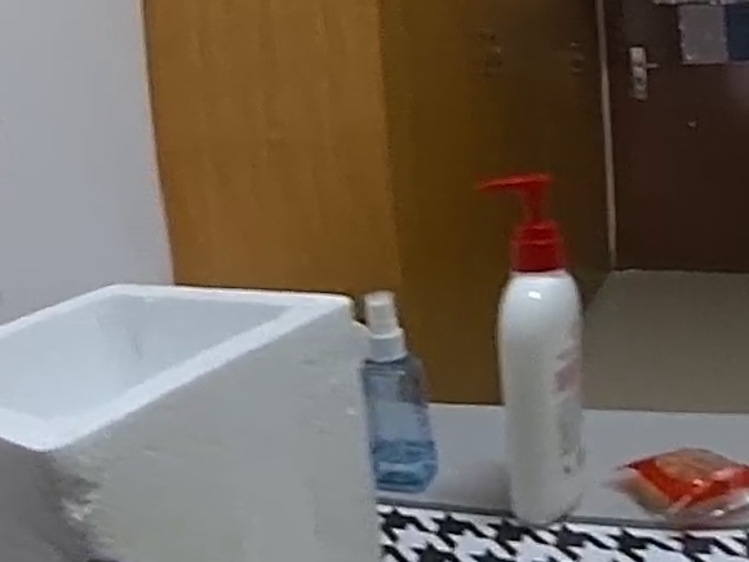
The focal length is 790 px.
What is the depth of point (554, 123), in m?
2.797
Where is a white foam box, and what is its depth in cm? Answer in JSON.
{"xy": [146, 495], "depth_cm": 25.1}
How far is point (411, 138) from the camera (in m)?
1.593
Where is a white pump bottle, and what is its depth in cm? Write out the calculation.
Pixel: (541, 393)
Edge pixels: (496, 352), (582, 344)
Size in the image = sqrt((582 - 496)**2 + (352 - 344)**2) = 86 px
True size ~ 4.9 cm
Depth = focal length * true size / size in the image = 790 * 4.9 / 86 = 45.0 cm
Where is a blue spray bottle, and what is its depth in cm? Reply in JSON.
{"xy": [394, 417], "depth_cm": 50.5}
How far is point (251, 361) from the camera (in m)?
0.298
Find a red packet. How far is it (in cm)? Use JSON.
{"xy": [691, 481], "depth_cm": 44.4}
